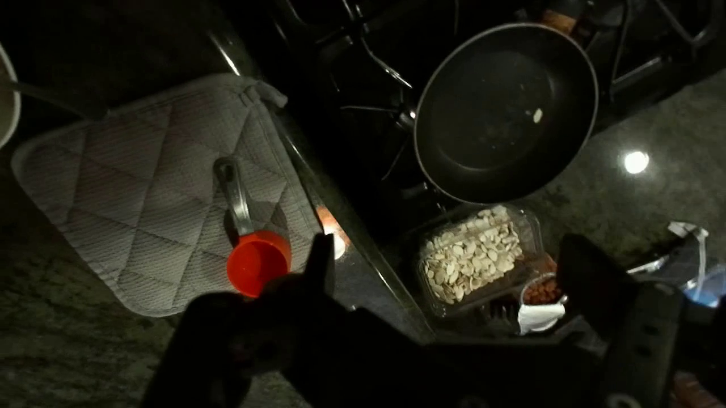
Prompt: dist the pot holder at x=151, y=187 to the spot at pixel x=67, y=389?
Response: about 29.8 centimetres

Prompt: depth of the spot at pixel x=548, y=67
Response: about 45.1 centimetres

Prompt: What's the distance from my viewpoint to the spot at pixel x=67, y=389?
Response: about 46.9 centimetres

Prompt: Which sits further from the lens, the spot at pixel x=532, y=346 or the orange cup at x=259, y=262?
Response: the orange cup at x=259, y=262

